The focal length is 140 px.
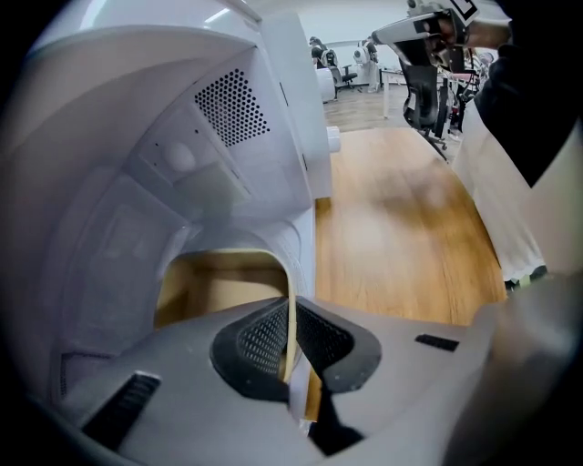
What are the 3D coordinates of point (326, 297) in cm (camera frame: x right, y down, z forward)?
(4.7, 8.4, 16.6)

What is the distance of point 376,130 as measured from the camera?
305 mm

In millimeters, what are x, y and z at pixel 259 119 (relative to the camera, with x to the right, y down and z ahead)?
(-26, -95, 96)

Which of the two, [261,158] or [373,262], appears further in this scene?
[373,262]

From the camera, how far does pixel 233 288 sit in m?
0.147

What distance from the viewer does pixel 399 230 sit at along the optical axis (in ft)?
0.572

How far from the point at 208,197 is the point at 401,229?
293 mm

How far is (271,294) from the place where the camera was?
14.3 cm

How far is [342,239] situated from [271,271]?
0.114 metres

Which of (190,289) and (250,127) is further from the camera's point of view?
(190,289)

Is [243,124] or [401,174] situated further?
[401,174]

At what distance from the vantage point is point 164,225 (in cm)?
21.6

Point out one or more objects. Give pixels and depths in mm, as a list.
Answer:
- food container (219, 286): 148 mm

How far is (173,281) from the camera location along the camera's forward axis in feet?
0.448

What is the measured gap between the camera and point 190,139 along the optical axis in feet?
0.353

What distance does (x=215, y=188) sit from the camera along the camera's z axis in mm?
171

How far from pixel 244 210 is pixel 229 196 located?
0.034m

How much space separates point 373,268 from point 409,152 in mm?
298
